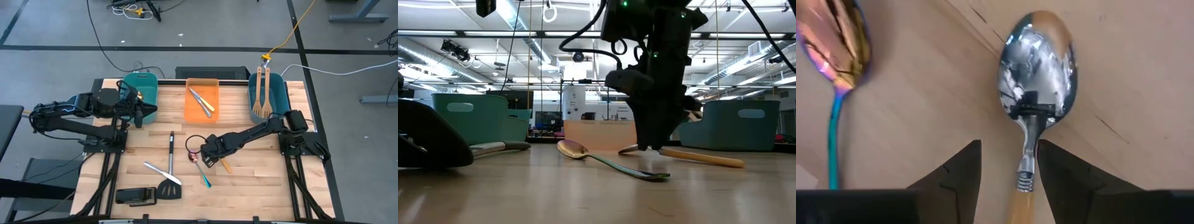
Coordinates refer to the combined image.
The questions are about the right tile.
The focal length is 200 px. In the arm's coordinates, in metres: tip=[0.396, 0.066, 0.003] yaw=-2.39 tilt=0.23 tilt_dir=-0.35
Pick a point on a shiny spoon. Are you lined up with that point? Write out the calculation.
Shiny spoon: pixel (1037, 68)
Spot straight below the gripper: (1013, 140)
Gap right in the image ≈ 0.011 m
Gap up in the image ≈ 0.041 m
Image right, in the arm's axes = (cos(yaw), sin(yaw)) = (cos(-2.39), sin(-2.39)) = (-0.731, -0.683)
Image up, in the arm's axes = (-sin(yaw), cos(yaw)) = (0.683, -0.731)
Move = gap right × image right + gap up × image up = 0.011 × (-0.731, -0.683) + 0.041 × (0.683, -0.731) = (0.020, -0.037) m
Target = tip + move = (0.396, 0.066) + (0.020, -0.037) = (0.416, 0.029) m
Length of the move = √(0.020² + (-0.037)²) = 0.042 m
Lined up (within 0.02 m)? 0.042 ≥ 0.02, so no
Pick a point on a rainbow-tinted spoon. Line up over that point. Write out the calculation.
Rainbow-tinted spoon: pixel (833, 43)
Spot straight below the gripper: (1013, 140)
Gap right in the image ≈ -0.090 m
Gap up in the image ≈ 0.054 m
Image right, in the arm's axes = (cos(yaw), sin(yaw)) = (cos(-2.39), sin(-2.39)) = (-0.731, -0.683)
Image up, in the arm's axes = (-sin(yaw), cos(yaw)) = (0.683, -0.731)
Move = gap right × image right + gap up × image up = -0.090 × (-0.731, -0.683) + 0.054 × (0.683, -0.731) = (0.103, 0.022) m
Target = tip + move = (0.396, 0.066) + (0.103, 0.022) = (0.499, 0.088) m
Length of the move = √(0.103² + 0.022²) = 0.105 m
Lined up already (within 0.02 m)? 0.105 ≥ 0.02, so no
